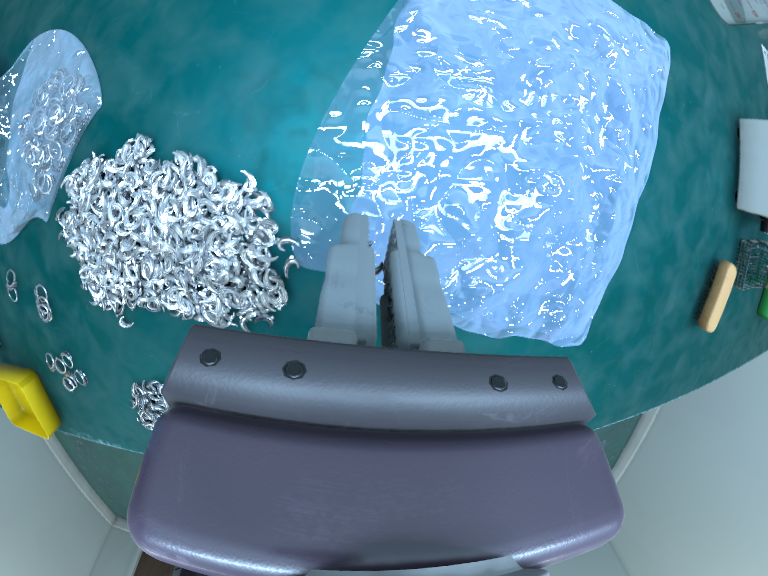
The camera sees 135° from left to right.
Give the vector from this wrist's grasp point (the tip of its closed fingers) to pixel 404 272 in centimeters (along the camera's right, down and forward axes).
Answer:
(1.1, 1.6, -4.1)

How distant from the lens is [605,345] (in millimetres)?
287

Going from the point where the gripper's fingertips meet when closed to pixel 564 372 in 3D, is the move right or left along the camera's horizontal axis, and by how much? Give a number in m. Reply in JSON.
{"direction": "right", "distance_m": 0.049}

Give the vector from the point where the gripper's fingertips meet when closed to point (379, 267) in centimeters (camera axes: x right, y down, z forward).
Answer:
(0.2, 1.1, 0.6)

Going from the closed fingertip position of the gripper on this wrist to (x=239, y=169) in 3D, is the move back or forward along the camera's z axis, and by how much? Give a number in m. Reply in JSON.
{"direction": "forward", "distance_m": 0.052}

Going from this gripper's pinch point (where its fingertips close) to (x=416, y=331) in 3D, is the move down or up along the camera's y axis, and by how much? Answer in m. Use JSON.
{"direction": "down", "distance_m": 0.033}

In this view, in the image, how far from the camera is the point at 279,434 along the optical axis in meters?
0.049

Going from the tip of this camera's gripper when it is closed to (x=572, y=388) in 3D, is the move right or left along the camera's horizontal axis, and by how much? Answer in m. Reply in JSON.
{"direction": "right", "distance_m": 0.050}

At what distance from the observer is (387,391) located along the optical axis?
60mm

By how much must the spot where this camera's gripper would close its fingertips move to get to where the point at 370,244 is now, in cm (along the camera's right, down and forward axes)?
(-0.3, 0.1, 0.2)

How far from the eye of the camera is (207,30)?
0.532ft

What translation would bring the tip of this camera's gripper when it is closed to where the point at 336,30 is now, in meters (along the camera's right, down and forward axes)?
(-0.029, -0.158, 0.023)

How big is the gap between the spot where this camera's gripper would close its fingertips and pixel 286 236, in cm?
9.7

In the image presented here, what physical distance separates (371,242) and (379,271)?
0.049ft

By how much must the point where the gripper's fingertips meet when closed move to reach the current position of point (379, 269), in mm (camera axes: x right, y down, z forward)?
(2, 12, 7)

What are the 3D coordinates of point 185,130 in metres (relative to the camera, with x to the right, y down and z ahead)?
(-0.146, -0.116, 0.189)

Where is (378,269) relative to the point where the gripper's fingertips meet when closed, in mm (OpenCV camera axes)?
(1, 12, 6)

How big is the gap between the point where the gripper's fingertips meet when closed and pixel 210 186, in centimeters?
14.1
